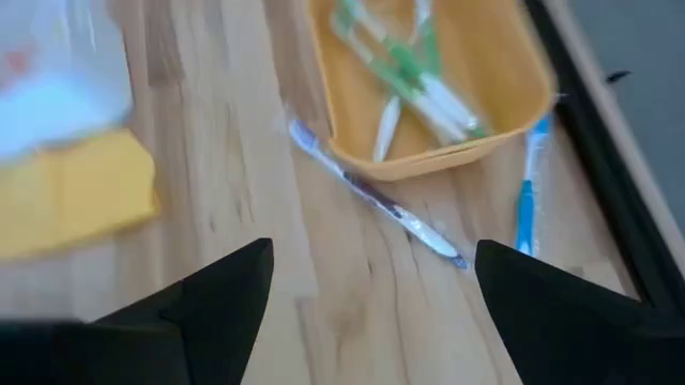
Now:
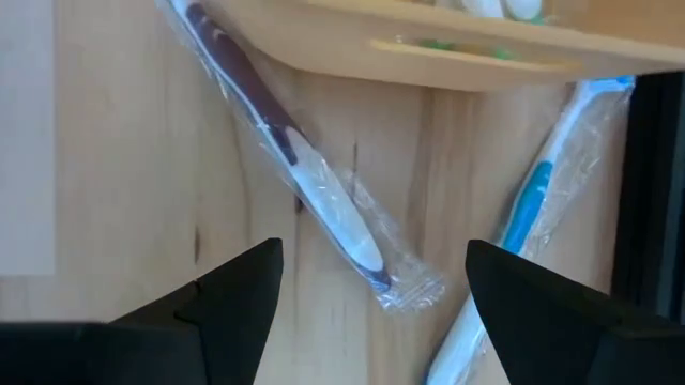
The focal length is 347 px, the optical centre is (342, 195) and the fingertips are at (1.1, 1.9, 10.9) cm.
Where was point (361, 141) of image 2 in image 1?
[427, 201]
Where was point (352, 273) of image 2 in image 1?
[445, 262]
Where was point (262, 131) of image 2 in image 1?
[384, 209]
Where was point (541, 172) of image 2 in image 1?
[525, 186]
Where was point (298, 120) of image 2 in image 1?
[397, 201]
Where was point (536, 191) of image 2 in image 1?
[526, 196]
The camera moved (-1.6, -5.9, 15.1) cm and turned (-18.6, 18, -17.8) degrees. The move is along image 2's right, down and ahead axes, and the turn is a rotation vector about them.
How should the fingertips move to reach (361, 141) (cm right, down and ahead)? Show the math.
Match in image 1: (427, 201)
Lens distortion: small
Without the rotation = (427, 201) rotated by (18.6, -18, 17.8) degrees = (330, 97)
Disparity in y = 97 - 141 = -44 px
Pixels from centre = 97 - 195 = -98 px
Depth = (focal length * move down - pixels from centre * move ahead) / disparity = (347 * (-5.9) - (-98) * 15.1) / (-44) = (-2047.3 - (-1479.8)) / (-44) = -567.5 / (-44) = 12.9 cm
Right of the camera = (x - centre x) * depth / focal length = (361 - 342) * 12.9 / 347 = 0.7 cm
Down from the camera = (y - centre y) * depth / focal length = (141 - 195) * 12.9 / 347 = -2.0 cm
From the fingertips = (right, down, depth) - fingertips = (0.7, -2.0, 12.9) - (1.1, 1.9, 10.9) = (-0.4, -3.9, 2.0) cm
Between the fingers? no
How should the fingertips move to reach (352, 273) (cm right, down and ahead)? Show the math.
Match in image 1: (445, 262)
Lens distortion: small
Without the rotation = (445, 262) rotated by (18.6, -18, 17.8) degrees = (326, 159)
Disparity in y = 159 - 273 = -114 px
Pixels from centre = 159 - 195 = -36 px
Depth = (focal length * move down - pixels from centre * move ahead) / disparity = (347 * (-5.9) - (-36) * 15.1) / (-114) = (-2047.3 - (-543.6)) / (-114) = -1503.7 / (-114) = 13.2 cm
Right of the camera = (x - centre x) * depth / focal length = (352 - 342) * 13.2 / 347 = 0.4 cm
Down from the camera = (y - centre y) * depth / focal length = (273 - 195) * 13.2 / 347 = 3.0 cm
From the fingertips = (right, down, depth) - fingertips = (0.4, 3.0, 13.2) - (1.1, 1.9, 10.9) = (-0.7, 1.1, 2.3) cm
Between the fingers? no
